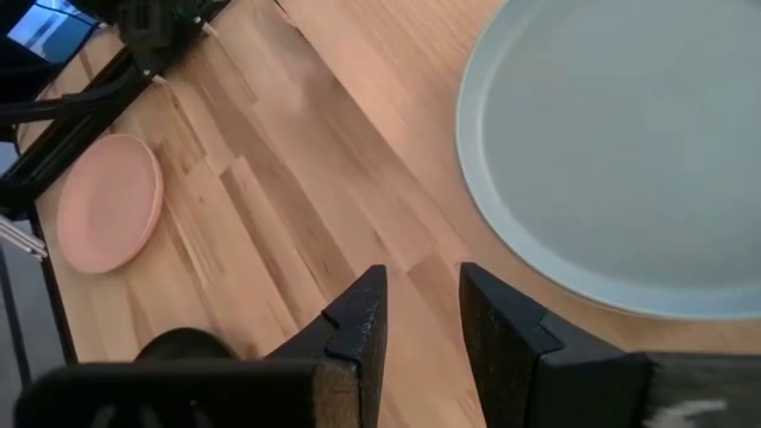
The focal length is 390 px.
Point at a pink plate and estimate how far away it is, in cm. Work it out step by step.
Position in the image: (109, 208)
Endpoints: (93, 272), (127, 136)
Size in pixels = √((127 - 93)² + (272 - 136)²) = 140 px
Physical size ≈ 19.9 cm
Distance from the camera = focal length · physical size / size in pixels = 390 · 19.9 / 140 = 55.4 cm
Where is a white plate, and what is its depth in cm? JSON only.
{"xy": [609, 107], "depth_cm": 19.4}
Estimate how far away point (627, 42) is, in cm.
19.4
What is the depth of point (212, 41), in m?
0.551
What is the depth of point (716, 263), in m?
0.166
